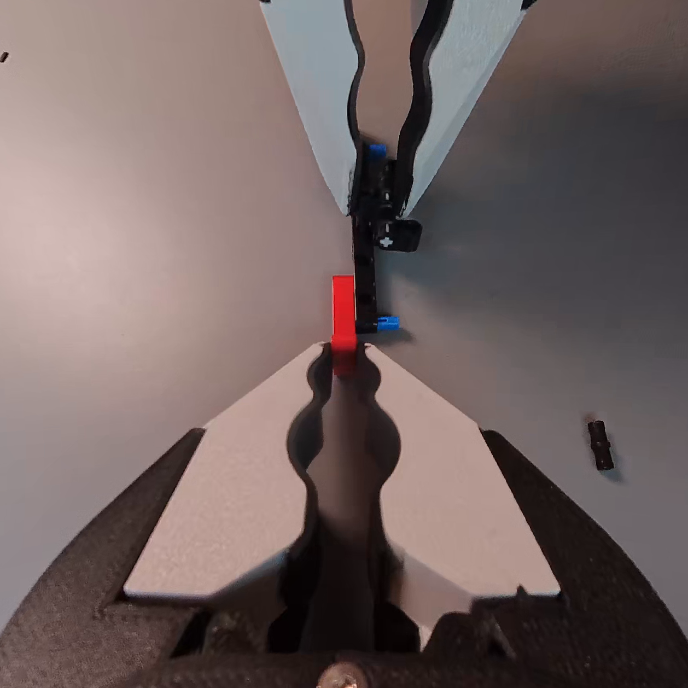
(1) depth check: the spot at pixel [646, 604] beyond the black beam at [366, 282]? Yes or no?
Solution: no
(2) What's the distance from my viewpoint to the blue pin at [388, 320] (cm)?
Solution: Its depth is about 16.1 centimetres.
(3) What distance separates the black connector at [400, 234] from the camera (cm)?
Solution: Close to 15.9 centimetres.
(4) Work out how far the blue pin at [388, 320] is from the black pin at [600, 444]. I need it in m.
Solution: It comes to 0.082 metres.
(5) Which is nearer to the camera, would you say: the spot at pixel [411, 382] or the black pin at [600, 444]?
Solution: The spot at pixel [411, 382].
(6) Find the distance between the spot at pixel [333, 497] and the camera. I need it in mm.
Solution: The spot at pixel [333, 497] sits about 141 millimetres away.
